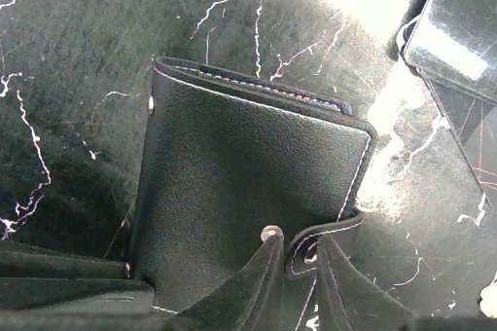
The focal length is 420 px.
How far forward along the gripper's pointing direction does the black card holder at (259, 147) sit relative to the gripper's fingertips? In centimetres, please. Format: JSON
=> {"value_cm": 2.5}
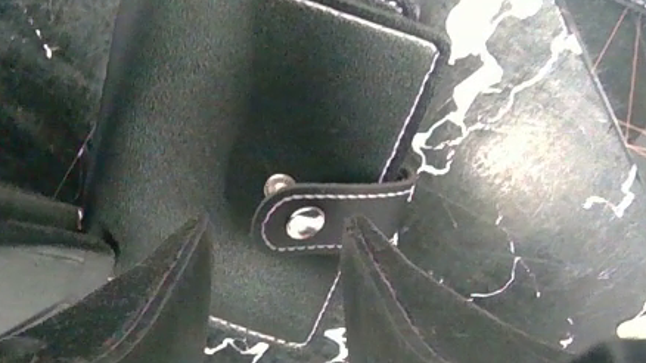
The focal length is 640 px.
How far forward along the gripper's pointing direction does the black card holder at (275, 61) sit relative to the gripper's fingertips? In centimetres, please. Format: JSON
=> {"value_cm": 3.3}
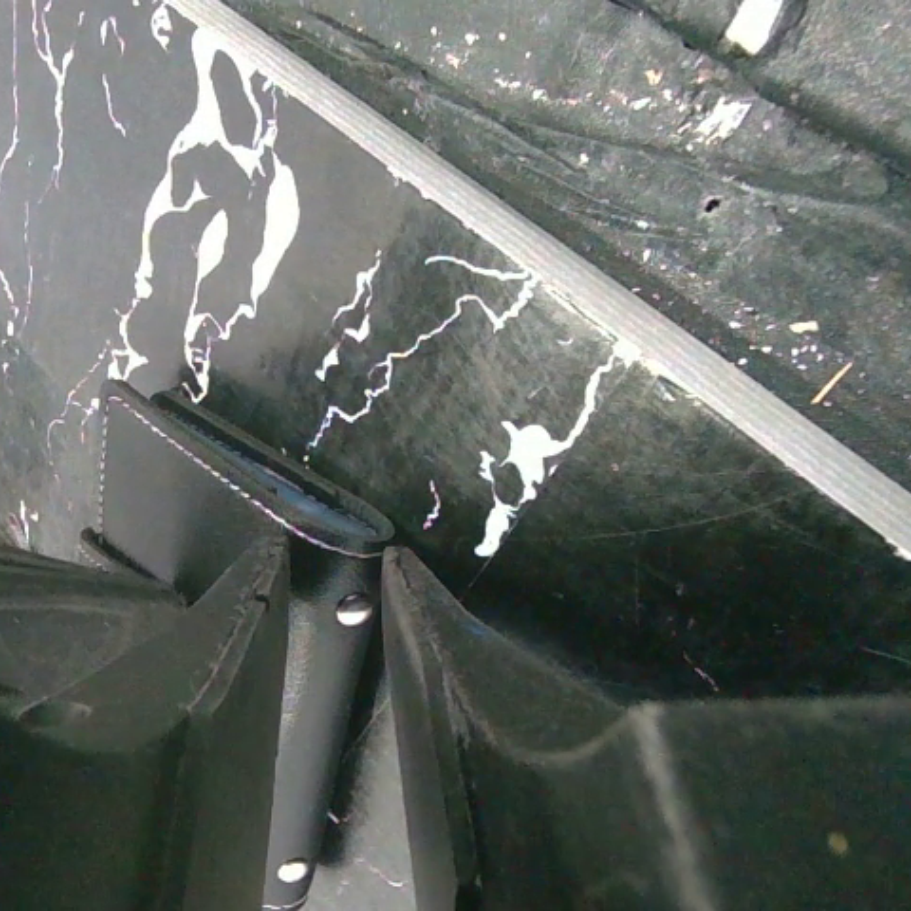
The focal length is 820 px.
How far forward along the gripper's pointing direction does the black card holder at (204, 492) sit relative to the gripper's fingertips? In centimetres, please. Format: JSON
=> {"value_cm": 1.8}
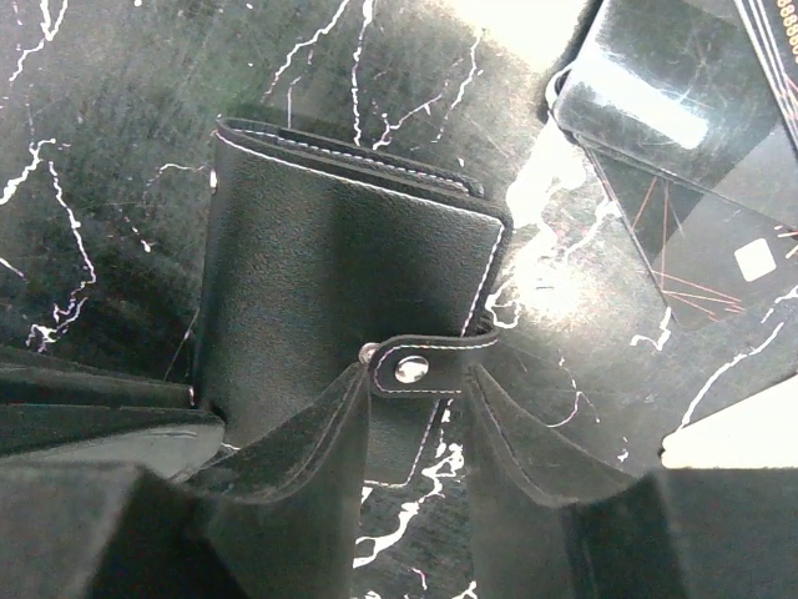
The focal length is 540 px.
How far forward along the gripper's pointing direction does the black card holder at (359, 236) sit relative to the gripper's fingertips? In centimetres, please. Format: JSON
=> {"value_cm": 2.5}
